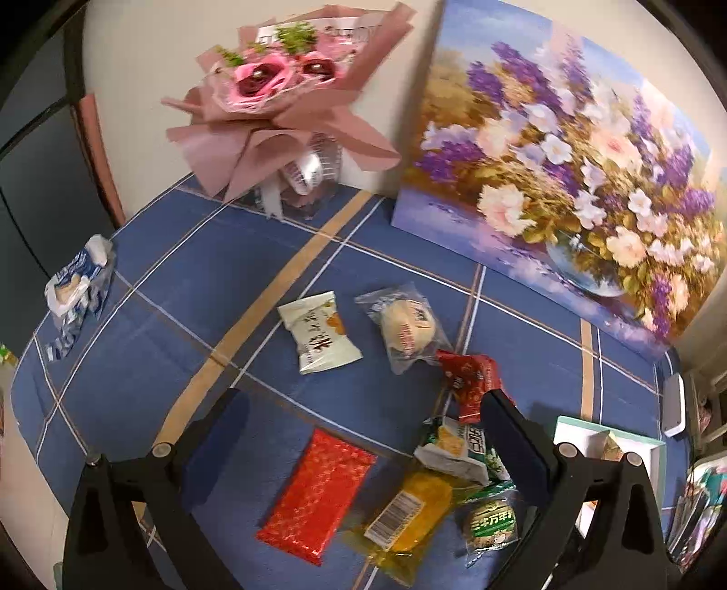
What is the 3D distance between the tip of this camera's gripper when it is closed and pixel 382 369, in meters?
0.16

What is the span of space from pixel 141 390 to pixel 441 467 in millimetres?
318

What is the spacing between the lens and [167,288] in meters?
0.32

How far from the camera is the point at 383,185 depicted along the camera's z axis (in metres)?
0.47

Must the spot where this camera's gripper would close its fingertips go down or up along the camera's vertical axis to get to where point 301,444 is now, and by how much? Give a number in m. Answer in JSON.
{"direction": "down", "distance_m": 0.088}

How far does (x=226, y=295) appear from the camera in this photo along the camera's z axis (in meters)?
0.32

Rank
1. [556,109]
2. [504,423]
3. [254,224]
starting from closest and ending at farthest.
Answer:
[504,423]
[556,109]
[254,224]

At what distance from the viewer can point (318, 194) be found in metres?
0.42

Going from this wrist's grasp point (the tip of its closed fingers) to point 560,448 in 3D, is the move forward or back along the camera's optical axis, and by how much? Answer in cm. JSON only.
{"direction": "back", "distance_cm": 6.6}

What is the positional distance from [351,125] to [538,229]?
283 mm

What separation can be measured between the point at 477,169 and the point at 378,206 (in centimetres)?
19.1

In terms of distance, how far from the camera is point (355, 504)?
0.20 m

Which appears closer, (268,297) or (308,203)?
(268,297)

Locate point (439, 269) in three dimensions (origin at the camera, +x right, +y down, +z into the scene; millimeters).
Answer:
(109, -59, 380)

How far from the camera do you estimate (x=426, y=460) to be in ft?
0.64

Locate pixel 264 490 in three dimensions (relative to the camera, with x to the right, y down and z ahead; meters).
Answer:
(-0.088, 0.161, 0.202)

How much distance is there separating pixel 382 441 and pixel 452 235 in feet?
0.99

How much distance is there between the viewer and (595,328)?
349 millimetres

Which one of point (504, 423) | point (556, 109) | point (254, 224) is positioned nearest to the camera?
point (504, 423)

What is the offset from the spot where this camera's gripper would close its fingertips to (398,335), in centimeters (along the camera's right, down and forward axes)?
(3.4, -1.2, 13.2)

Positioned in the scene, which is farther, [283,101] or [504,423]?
[283,101]

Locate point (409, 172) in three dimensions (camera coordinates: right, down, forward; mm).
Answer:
(67, -198, 360)

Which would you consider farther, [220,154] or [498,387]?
[220,154]

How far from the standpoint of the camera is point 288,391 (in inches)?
10.29

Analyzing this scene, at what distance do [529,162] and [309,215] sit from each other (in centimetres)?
33.7

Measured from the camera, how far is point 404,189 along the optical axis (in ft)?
1.25

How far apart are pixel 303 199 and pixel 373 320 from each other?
0.785 ft
